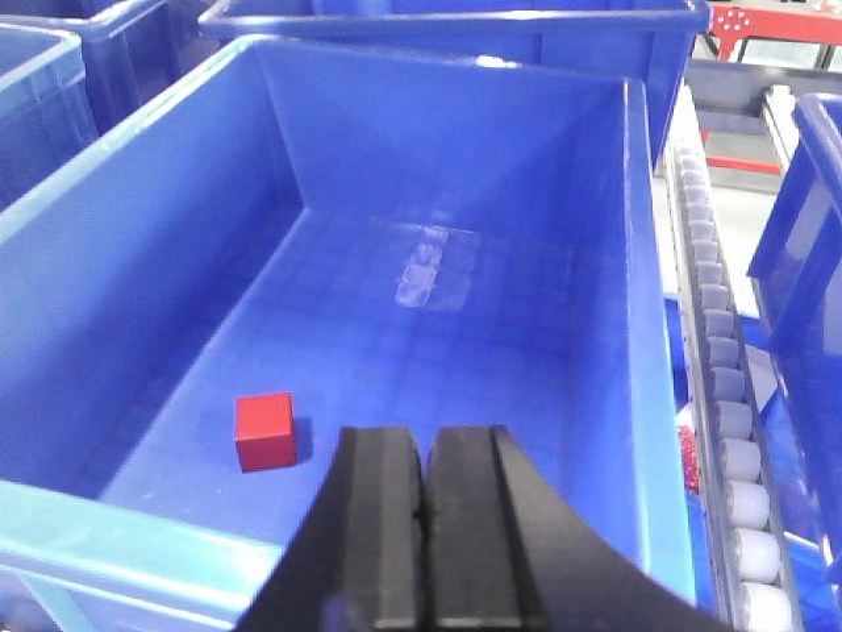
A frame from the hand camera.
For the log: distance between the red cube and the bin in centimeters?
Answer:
24.6
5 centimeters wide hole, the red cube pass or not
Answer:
yes
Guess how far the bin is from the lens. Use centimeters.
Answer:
34.0
